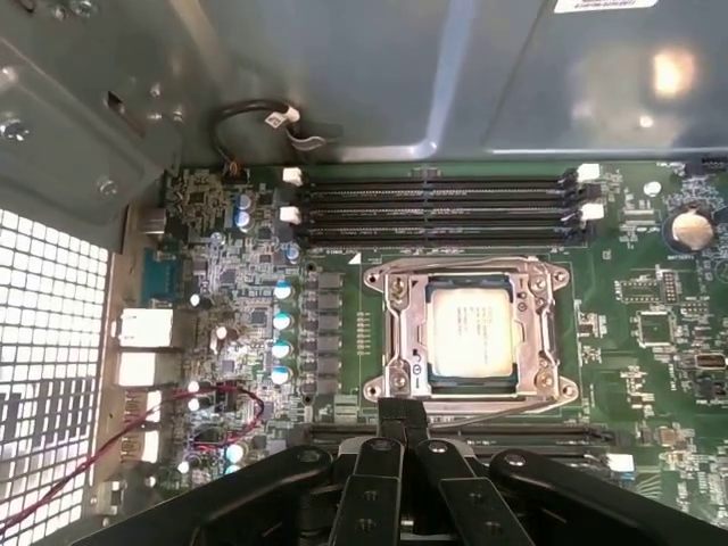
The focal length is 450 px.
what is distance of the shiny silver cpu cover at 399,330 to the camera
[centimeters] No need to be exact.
approximately 22 centimeters

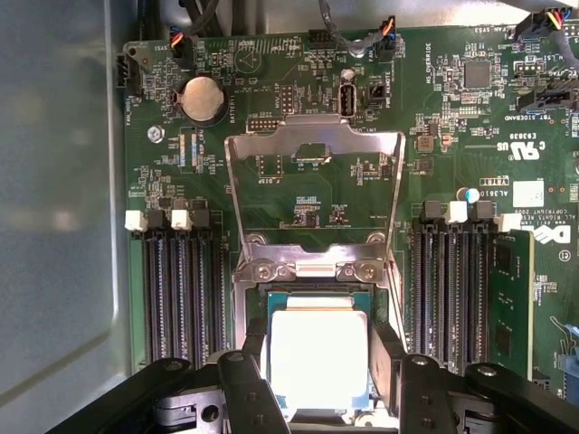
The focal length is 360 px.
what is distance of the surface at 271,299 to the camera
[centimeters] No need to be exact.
approximately 16 centimeters

